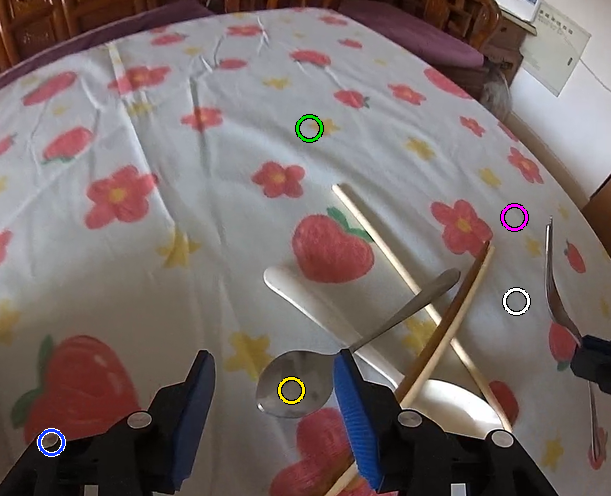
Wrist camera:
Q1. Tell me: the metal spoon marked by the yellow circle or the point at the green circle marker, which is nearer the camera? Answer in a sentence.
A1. The nearer one is the metal spoon marked by the yellow circle.

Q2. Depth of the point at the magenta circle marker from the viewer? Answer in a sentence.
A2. It's 239 mm away.

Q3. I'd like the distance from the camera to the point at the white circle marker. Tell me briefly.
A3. About 192 mm from the camera.

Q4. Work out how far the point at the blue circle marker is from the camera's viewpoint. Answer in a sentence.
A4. I'd estimate 52 mm.

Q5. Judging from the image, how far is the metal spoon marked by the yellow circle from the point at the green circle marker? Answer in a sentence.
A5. It's about 202 mm.

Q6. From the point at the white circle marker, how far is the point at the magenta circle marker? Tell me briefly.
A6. Roughly 86 mm.

